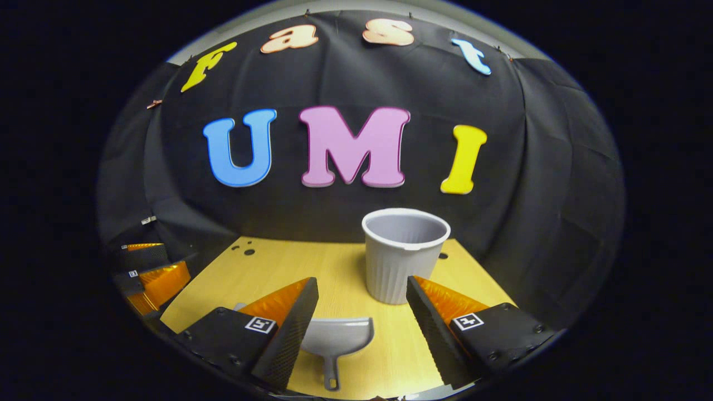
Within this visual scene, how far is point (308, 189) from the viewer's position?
1.864 feet

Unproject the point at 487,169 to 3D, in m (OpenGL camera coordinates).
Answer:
(0.508, 0.159, -0.549)

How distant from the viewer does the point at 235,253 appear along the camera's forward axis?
26.38 inches

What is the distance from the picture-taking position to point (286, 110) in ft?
1.471

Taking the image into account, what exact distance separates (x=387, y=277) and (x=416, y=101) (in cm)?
58.1

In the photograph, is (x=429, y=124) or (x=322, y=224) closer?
(x=429, y=124)

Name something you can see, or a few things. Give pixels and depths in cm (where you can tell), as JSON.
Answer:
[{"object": "desktop", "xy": [278, 267], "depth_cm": 61.3}, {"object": "white ribbed garbage bin", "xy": [404, 256], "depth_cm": 35.0}, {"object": "grey dustpan", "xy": [337, 340]}]

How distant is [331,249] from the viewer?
2.473 feet

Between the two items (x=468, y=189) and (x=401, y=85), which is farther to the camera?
(x=468, y=189)

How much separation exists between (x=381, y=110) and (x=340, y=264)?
2.045ft

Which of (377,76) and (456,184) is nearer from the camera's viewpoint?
(377,76)

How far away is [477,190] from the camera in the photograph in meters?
0.594

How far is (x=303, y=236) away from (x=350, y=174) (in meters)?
0.326

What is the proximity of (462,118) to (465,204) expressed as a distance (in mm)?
372

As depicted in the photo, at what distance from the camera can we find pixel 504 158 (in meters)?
0.522

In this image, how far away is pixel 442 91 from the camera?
0.427 meters

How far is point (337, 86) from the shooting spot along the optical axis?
422 mm

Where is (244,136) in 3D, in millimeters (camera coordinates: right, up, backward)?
(-374, 259, -464)
